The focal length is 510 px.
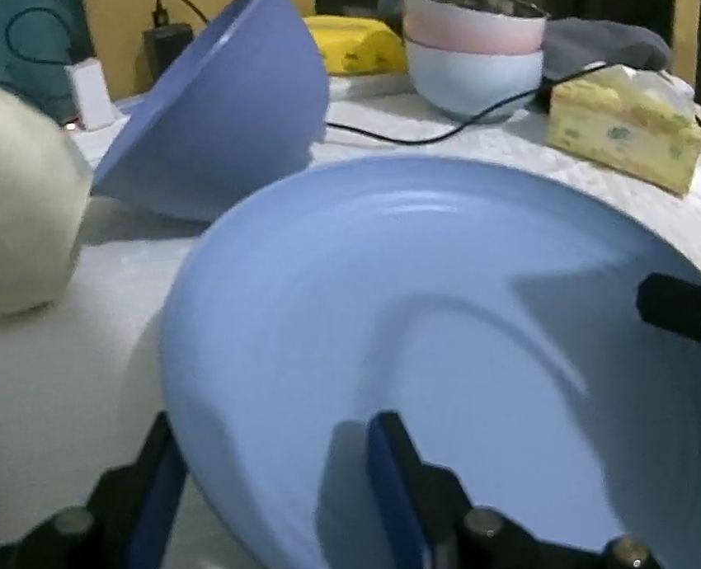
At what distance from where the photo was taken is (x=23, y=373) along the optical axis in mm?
186

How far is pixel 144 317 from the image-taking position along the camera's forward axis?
217 mm

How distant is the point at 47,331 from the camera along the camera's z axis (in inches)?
8.22

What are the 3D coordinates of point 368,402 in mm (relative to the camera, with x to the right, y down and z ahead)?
(5, 34, 142)

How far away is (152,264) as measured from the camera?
0.250 m

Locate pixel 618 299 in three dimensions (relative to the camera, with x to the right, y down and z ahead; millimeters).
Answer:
(104, 5, 177)

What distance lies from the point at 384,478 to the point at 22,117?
8.10 inches

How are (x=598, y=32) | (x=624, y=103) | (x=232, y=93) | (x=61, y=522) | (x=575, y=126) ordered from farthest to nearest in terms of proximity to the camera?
(x=598, y=32) > (x=575, y=126) > (x=624, y=103) > (x=232, y=93) > (x=61, y=522)

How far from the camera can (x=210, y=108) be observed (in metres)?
0.193

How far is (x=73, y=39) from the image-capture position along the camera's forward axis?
0.386 meters

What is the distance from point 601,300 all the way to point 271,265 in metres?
0.124

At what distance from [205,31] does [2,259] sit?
8.29 inches

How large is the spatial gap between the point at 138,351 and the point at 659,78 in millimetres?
355

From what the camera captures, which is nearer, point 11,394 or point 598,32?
point 11,394

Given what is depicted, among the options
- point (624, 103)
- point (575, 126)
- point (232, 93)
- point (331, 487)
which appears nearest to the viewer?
point (331, 487)

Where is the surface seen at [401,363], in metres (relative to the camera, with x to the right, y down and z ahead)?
(0.016, 0.024, 0.156)

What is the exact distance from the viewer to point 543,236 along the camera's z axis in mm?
197

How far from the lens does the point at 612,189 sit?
30.3 centimetres

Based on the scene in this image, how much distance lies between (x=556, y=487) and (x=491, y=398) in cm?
3.5

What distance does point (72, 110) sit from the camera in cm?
41.7

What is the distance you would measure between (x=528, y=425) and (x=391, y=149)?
0.828ft

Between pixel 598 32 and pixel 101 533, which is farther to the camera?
pixel 598 32

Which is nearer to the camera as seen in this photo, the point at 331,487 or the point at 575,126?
the point at 331,487
